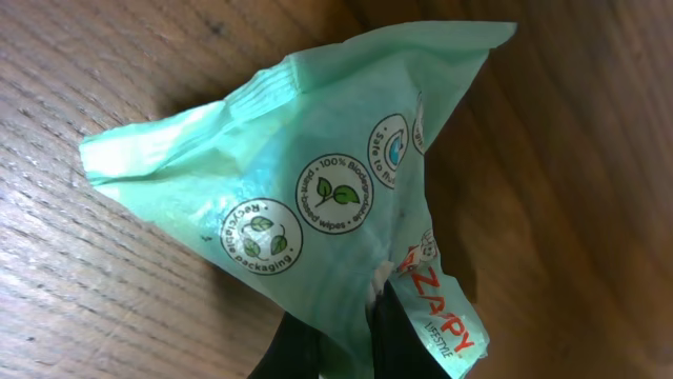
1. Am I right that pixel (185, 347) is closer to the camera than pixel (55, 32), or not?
nope
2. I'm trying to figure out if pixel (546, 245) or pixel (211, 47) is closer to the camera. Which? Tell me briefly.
Closer: pixel (211, 47)
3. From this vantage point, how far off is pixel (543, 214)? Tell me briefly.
13.5 cm from the camera.
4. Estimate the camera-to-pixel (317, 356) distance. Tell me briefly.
The camera is 7.1 cm from pixel (317, 356).
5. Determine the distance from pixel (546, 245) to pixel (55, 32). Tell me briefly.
About 17.3 cm, straight-line.
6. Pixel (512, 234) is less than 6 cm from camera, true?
nope
